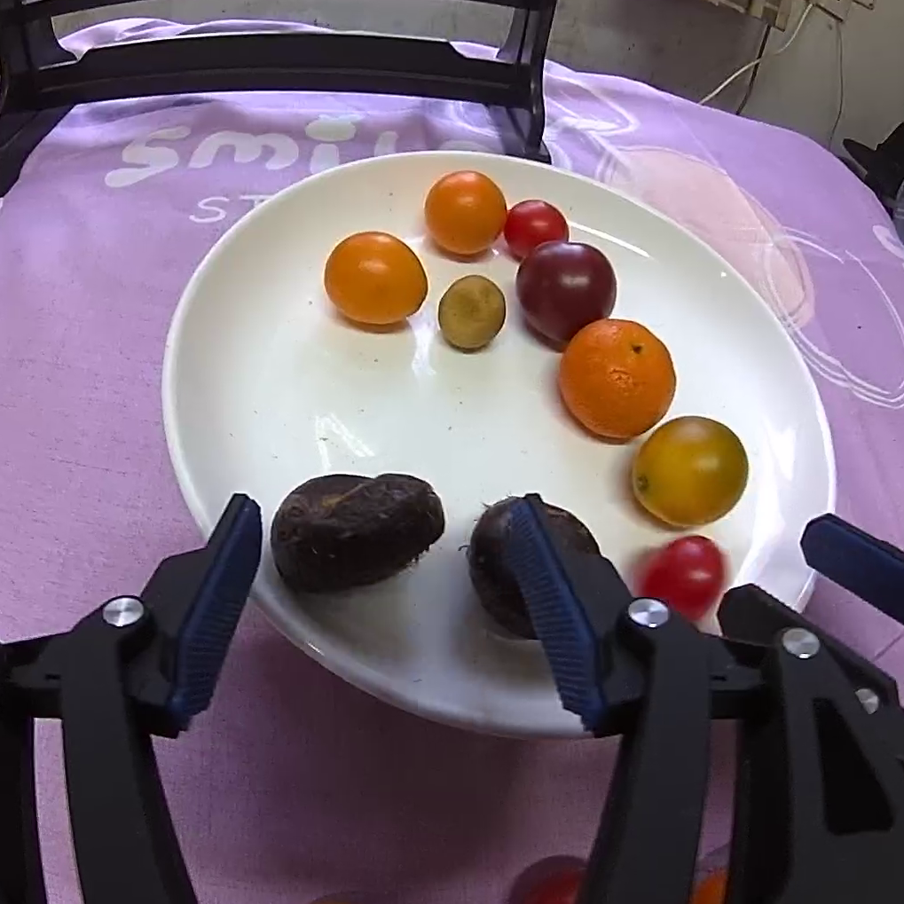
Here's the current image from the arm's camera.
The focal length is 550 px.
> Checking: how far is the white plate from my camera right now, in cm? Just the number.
19.1
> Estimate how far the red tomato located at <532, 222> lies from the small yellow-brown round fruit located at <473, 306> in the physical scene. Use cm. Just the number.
6.6
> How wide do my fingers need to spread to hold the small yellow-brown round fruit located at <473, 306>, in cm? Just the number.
2.8
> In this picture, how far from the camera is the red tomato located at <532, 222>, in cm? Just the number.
23.5
